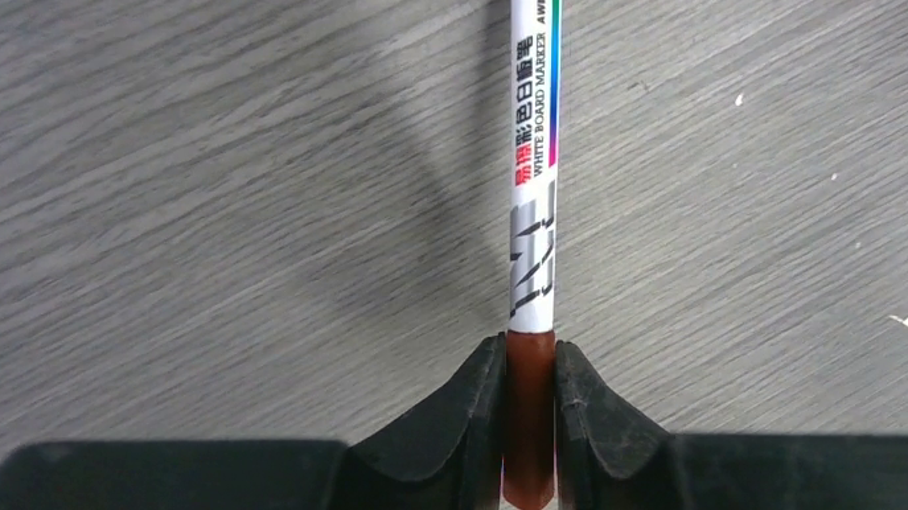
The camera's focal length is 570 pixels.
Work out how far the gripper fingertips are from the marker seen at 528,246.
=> 0.035 m
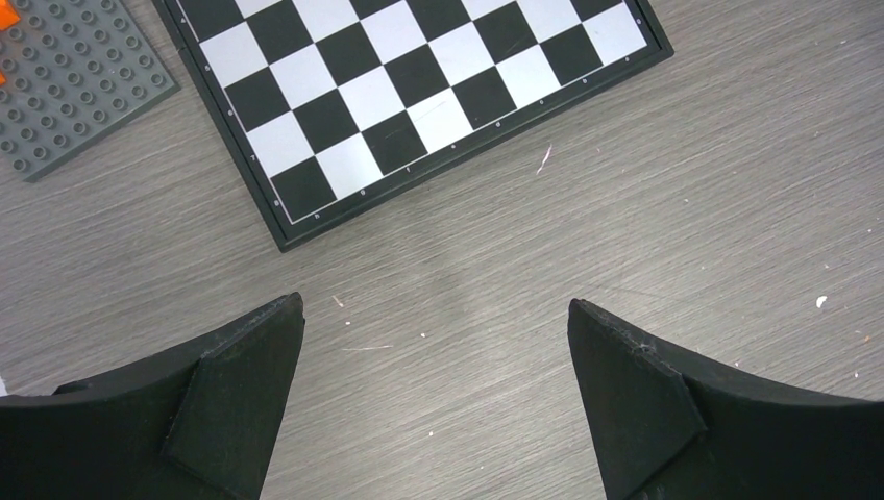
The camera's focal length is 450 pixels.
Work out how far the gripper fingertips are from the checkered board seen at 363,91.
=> 0.217 m
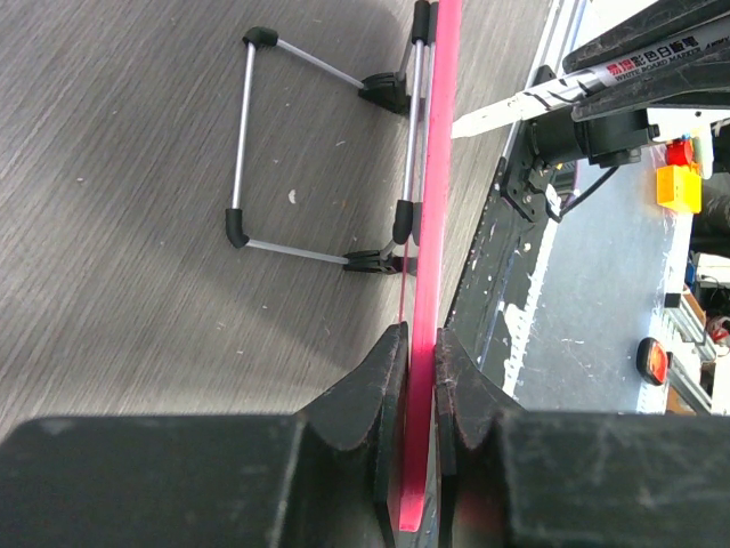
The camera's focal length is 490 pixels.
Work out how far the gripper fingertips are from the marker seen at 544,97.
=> 0.096 m
